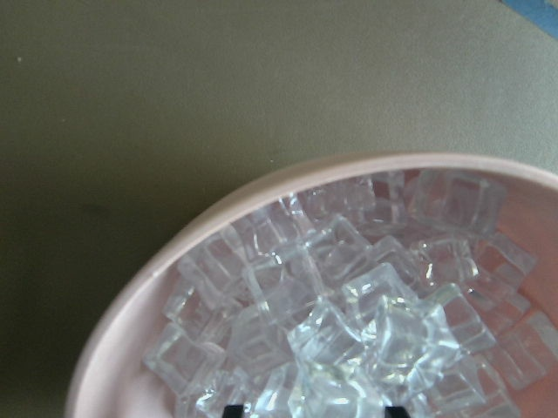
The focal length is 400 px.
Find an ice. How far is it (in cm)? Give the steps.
Pixel: (454, 199)
Edges: (416, 188), (498, 214)
Apparent size = √((498 − 416)² + (214 − 188)²) = 86 px
Actual size ≈ 2.9 cm
Depth = focal length × actual size / apparent size = 400 × 2.9 / 86 = 13.5 cm
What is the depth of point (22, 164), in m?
0.182
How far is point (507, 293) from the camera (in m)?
0.174
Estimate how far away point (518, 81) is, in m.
0.191
